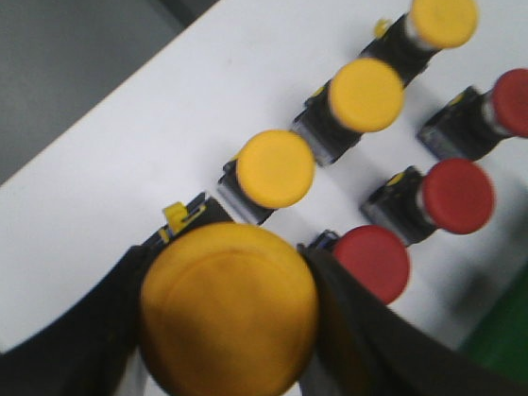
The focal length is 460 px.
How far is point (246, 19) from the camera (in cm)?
31.6
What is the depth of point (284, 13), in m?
0.321
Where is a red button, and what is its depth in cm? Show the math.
Location: (373, 254)
Edge pixels: (349, 230), (405, 286)
Size in pixels = √((405 − 349)² + (286 − 230)²) = 79 px
Physical size ≈ 3.5 cm
Depth = focal length × physical size / size in pixels = 460 × 3.5 / 79 = 20.4 cm
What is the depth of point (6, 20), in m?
1.093
